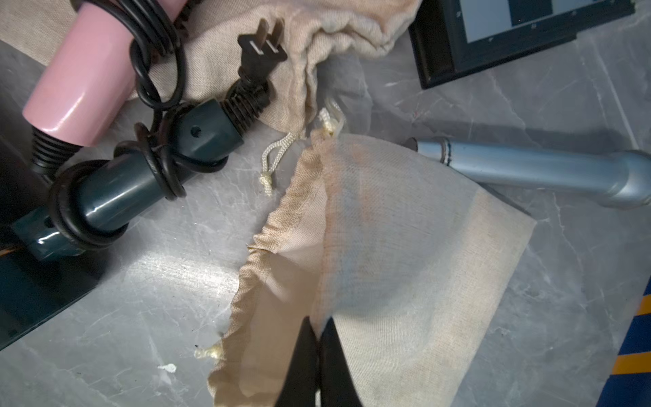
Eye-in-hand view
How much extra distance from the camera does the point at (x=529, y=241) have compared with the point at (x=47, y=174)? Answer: By about 8.7 centimeters.
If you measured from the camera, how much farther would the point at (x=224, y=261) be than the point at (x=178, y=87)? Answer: 4.0 centimeters farther.
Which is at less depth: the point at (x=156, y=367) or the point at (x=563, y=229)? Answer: The point at (x=156, y=367) is closest.
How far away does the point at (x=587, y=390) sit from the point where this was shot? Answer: The camera is 26.4 centimeters from the point at (x=587, y=390).
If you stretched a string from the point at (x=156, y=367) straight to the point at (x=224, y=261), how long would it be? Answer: About 10.0 centimeters, straight-line.
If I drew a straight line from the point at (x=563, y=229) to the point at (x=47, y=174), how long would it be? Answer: The distance is about 43.3 centimeters.
